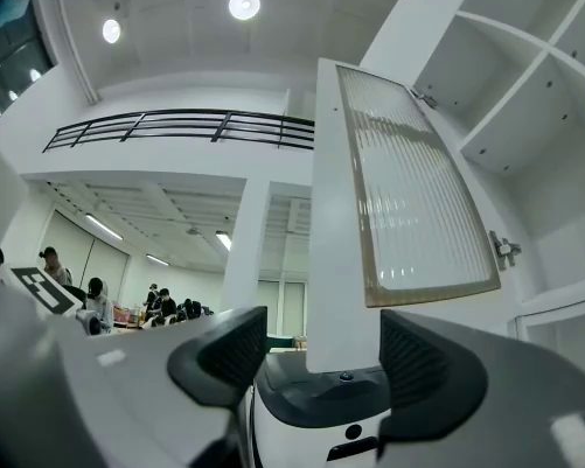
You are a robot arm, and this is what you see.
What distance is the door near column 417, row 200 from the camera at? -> roughly 0.178 m
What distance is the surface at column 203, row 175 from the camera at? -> roughly 1.535 m
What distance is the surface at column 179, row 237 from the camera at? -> roughly 3.458 m
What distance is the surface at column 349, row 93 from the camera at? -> roughly 0.273 m
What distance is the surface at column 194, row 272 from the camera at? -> roughly 5.451 m
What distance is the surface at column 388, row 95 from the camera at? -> roughly 0.298 m
